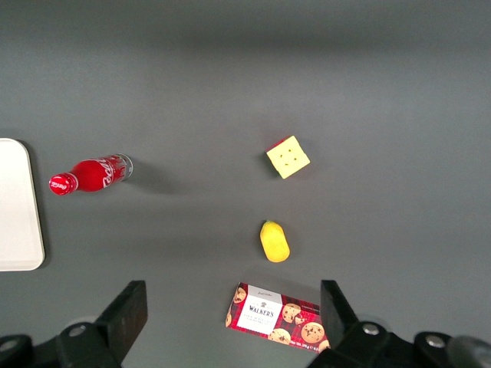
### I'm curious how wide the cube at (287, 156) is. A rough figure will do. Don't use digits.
Six centimetres.

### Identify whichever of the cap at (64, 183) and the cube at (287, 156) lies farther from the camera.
The cube.

